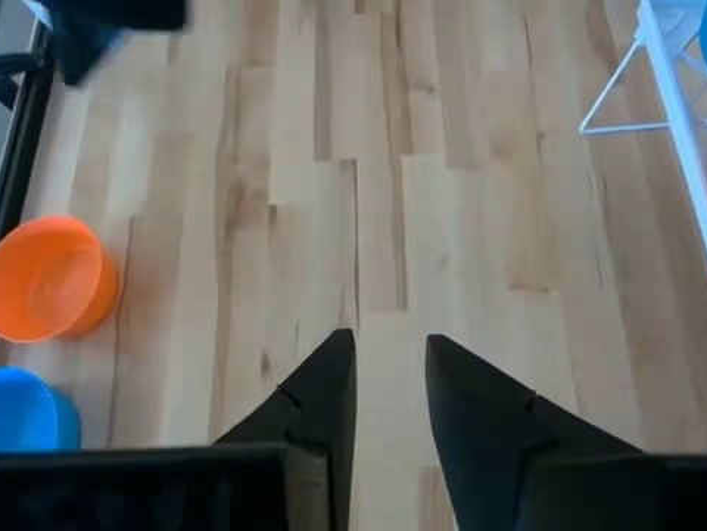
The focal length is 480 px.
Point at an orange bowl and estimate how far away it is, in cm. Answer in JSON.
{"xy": [47, 286], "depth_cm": 46.9}
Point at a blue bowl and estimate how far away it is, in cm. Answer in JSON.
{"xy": [2, 415], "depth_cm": 42.1}
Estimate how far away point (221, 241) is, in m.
0.47
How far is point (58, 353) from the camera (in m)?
0.45
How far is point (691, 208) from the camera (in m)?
0.42
